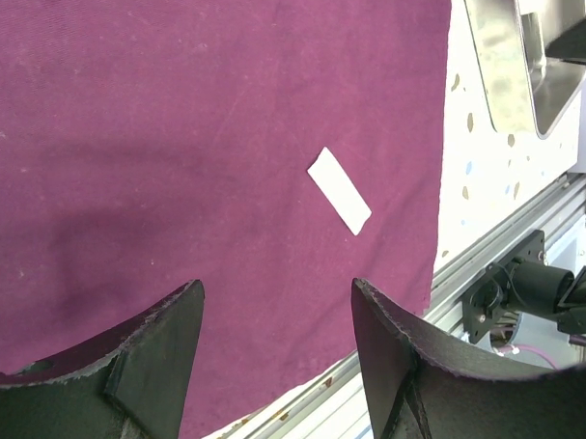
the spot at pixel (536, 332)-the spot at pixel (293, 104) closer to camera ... spot at pixel (293, 104)
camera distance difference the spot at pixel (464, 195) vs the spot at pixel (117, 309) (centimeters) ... 19.7
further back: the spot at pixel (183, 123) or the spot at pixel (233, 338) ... spot at pixel (233, 338)
